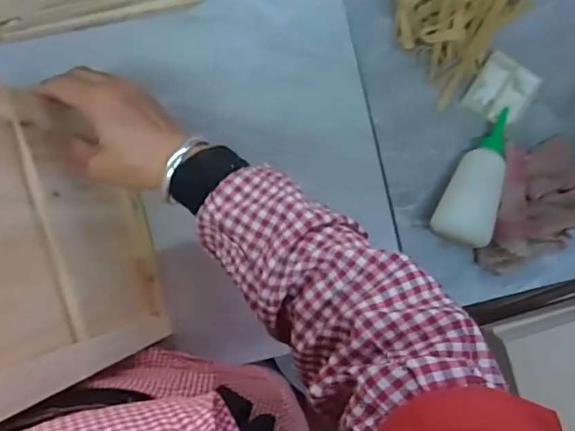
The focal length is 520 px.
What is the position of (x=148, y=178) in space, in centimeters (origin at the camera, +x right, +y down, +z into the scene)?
(-10.9, -2.9, 41.8)

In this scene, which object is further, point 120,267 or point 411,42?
point 411,42

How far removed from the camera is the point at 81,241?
444mm

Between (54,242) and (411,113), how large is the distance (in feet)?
1.276

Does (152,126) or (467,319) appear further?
(152,126)

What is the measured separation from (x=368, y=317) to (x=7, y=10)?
1.577 feet

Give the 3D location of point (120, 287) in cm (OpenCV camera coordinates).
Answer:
(-15.5, 6.8, 49.4)

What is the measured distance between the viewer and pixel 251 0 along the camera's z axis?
0.590 meters

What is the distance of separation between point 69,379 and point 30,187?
0.462 feet

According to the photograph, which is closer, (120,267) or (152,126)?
(152,126)

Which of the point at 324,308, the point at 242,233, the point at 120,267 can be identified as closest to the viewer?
the point at 324,308

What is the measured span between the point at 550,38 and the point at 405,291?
0.445 m

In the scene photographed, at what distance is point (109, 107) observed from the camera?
0.408 metres

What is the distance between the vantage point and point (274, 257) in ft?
1.130

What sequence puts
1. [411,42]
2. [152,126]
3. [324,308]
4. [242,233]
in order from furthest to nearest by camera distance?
1. [411,42]
2. [152,126]
3. [242,233]
4. [324,308]

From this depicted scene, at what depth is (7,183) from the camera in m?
0.369

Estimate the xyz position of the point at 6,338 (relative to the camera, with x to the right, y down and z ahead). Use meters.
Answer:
(-0.169, 0.075, 0.325)

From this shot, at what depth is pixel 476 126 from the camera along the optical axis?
585 millimetres

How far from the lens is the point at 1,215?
0.354 m

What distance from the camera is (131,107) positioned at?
414mm

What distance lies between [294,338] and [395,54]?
381 millimetres

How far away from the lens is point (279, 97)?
23.34 inches

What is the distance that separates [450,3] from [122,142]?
0.364m
